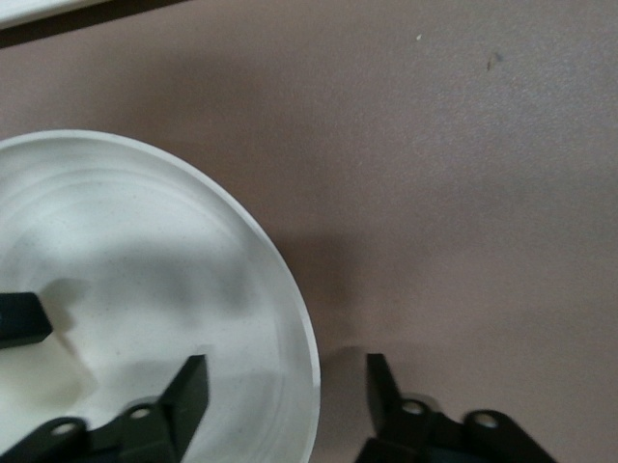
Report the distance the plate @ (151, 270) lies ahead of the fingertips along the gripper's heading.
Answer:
Around 0.8 cm
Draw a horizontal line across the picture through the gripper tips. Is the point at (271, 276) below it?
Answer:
No
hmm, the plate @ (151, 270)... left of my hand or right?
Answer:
Left
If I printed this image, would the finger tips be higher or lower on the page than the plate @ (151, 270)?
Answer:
Lower
